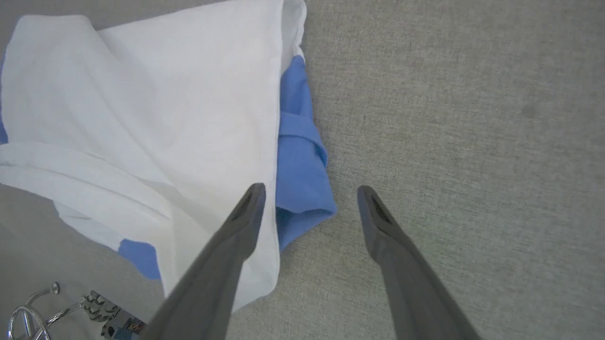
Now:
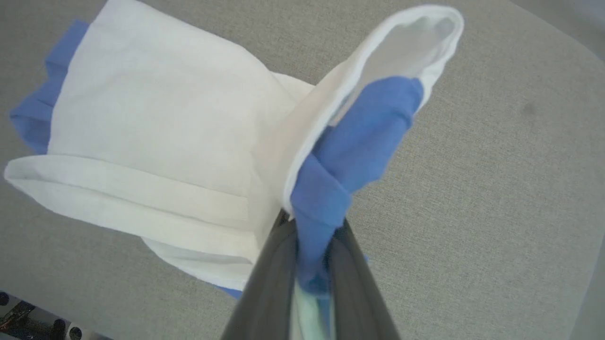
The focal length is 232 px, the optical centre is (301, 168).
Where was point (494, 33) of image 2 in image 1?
out of view
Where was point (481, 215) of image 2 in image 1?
out of view
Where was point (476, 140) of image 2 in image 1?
out of view
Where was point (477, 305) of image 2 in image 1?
out of view
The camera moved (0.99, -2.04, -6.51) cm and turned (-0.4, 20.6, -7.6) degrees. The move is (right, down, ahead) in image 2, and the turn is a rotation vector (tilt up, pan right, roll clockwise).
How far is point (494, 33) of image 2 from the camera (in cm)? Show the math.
In image 1: out of view, so can't triangulate
Estimated depth ≈ 23.7 cm
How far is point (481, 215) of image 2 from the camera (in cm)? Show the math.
In image 1: out of view, so can't triangulate
Estimated depth ≈ 22.0 cm
